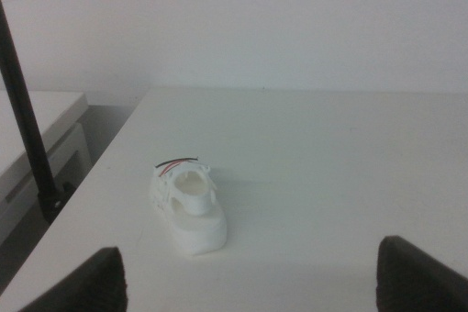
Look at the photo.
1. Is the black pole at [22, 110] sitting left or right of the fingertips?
Easy: left.
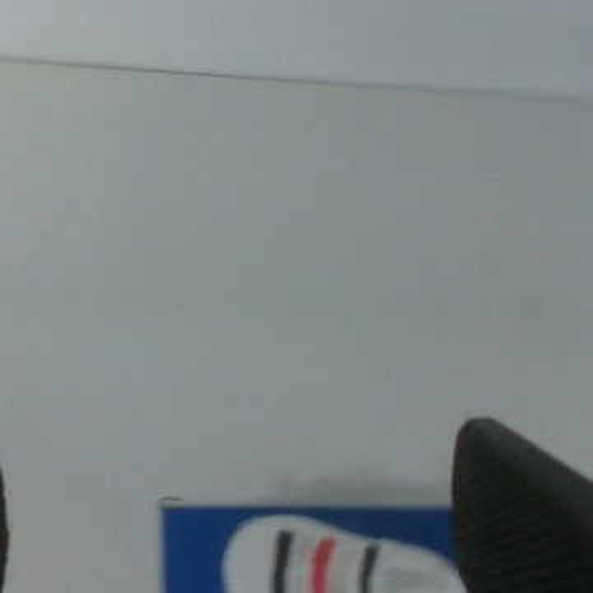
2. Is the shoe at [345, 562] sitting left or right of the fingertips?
Easy: right.
